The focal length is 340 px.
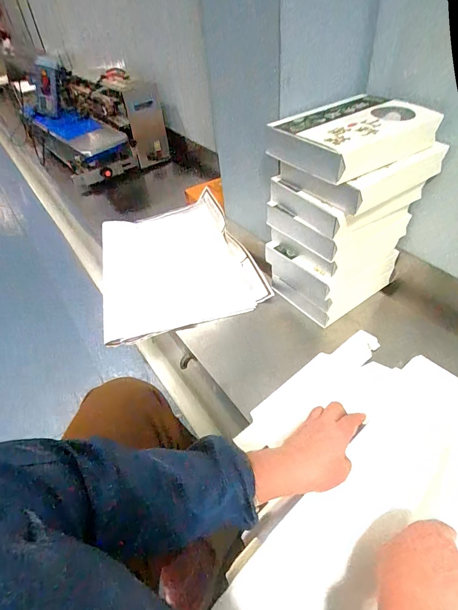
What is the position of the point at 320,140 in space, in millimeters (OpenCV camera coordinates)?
(126, -227, 477)

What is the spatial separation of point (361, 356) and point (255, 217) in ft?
1.47

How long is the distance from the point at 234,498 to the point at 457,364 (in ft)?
1.94

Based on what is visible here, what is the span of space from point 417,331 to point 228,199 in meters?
0.53

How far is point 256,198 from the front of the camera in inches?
33.06

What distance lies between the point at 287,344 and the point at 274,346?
0.083ft

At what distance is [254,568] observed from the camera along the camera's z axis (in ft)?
1.37

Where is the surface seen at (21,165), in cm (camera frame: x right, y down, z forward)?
(-91.4, -61.8, 152.1)

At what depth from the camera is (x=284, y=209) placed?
61.3 cm

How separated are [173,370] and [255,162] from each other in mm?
702

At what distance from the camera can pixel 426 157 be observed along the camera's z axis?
533mm

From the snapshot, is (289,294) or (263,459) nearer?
(263,459)

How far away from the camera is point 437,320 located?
0.74 m

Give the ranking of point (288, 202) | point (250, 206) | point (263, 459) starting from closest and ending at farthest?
point (263, 459) → point (288, 202) → point (250, 206)

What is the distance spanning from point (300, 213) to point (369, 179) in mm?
125

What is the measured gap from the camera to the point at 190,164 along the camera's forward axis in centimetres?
122.6

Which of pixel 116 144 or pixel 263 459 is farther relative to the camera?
pixel 116 144

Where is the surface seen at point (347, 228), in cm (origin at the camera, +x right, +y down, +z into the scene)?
(18.4, -11.9, 53.7)

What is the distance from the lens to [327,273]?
604 millimetres

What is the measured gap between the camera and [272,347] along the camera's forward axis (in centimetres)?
66.3

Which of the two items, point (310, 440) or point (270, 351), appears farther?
point (270, 351)

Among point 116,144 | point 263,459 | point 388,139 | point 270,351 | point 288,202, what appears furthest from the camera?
point 116,144

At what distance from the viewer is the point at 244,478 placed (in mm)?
350
